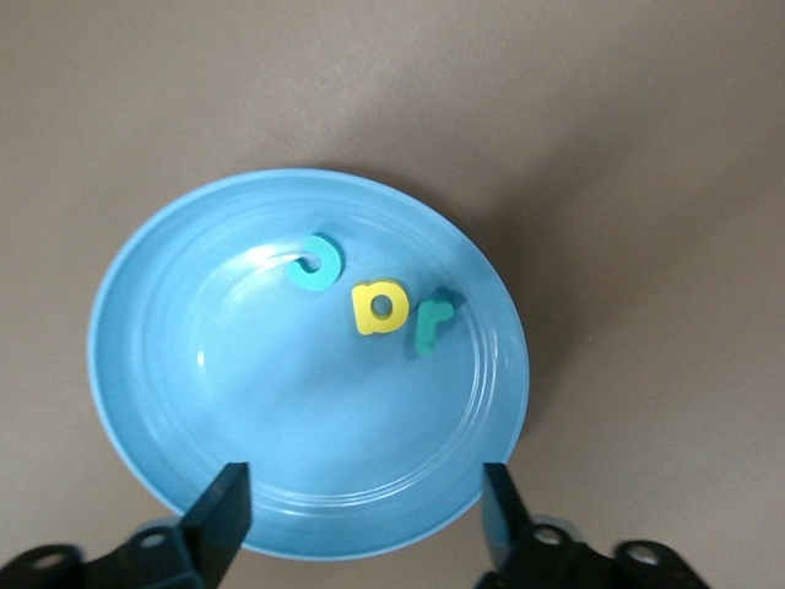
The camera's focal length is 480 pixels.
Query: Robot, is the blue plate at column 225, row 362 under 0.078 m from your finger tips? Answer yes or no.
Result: no
